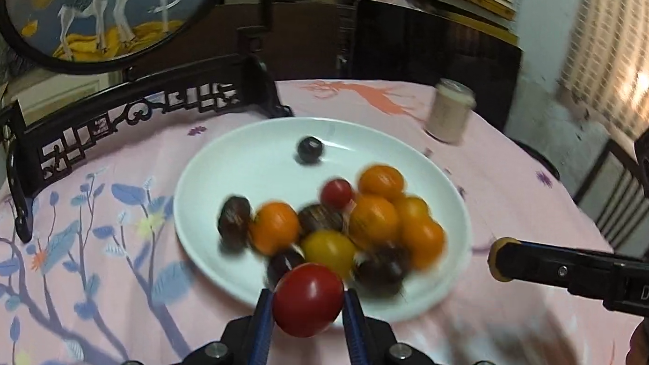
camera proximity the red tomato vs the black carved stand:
the red tomato
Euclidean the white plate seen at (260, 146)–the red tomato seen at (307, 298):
0.230 metres
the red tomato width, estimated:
0.027 metres
